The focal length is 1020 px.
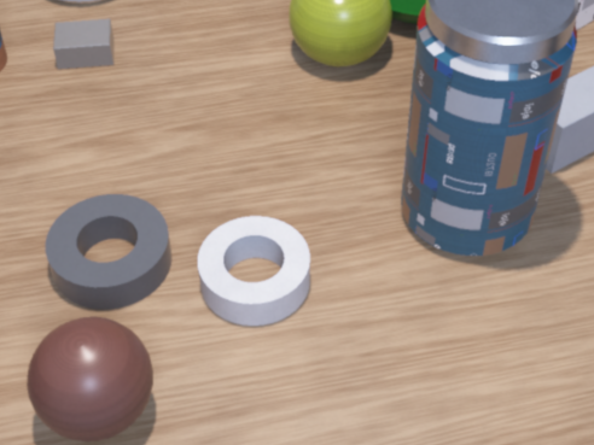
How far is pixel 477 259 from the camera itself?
0.553 metres

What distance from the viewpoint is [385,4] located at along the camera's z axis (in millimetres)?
629

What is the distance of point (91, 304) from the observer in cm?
53.2

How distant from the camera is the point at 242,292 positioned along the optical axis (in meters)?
0.517

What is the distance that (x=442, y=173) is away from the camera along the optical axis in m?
0.509

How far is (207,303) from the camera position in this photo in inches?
21.08

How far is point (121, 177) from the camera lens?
59.6 centimetres

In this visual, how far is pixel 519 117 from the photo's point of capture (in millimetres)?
472

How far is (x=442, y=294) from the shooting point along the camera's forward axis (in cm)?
53.8
